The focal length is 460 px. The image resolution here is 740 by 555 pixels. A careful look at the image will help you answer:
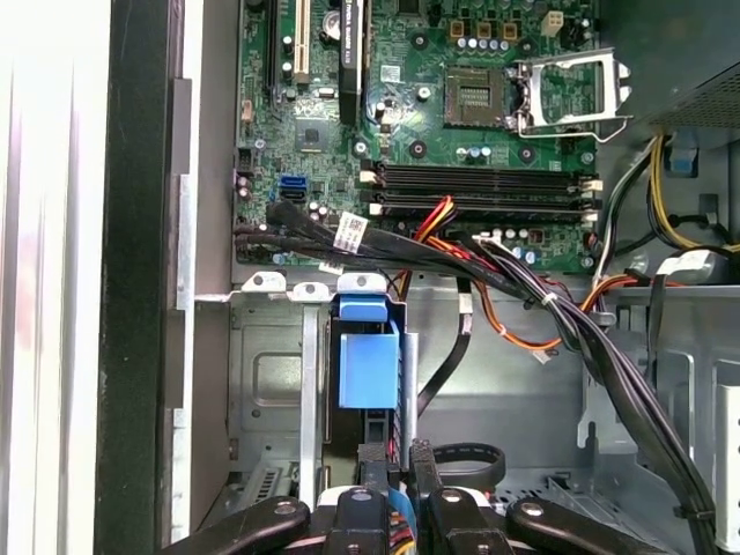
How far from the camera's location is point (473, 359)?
0.325 m

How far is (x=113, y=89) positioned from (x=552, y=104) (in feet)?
0.896

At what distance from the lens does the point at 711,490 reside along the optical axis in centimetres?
19.1

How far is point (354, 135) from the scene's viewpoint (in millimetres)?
305

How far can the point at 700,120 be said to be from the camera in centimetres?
28.1

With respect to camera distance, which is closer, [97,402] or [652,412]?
[97,402]

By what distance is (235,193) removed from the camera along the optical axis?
0.295 meters

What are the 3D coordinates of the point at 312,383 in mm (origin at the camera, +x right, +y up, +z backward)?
(-20, -36, -164)

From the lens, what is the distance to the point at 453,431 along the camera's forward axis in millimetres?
321

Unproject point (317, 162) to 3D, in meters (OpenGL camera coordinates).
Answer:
(-0.033, 0.079, -0.303)

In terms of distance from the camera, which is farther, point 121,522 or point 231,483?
point 231,483

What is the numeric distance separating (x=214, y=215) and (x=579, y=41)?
0.887 ft

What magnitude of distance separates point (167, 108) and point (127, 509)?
125 millimetres

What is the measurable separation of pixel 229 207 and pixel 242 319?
2.98 inches

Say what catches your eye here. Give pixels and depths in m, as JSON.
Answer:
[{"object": "disk", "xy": [369, 367], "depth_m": 0.162}]

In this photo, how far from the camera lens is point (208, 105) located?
0.782 ft

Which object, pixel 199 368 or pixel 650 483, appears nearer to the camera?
pixel 199 368

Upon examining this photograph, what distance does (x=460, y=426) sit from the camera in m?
0.322
